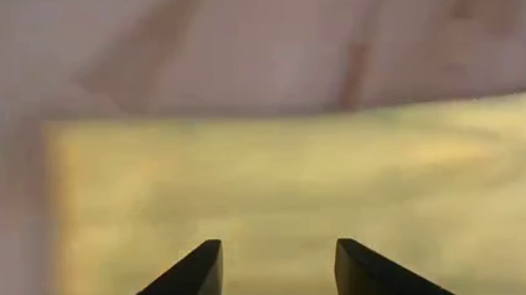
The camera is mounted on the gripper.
Lining my fingers up with the yellow towel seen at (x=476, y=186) takes a sideways move of 105 millimeters right.
The yellow towel has a depth from the camera of 196 millimeters.
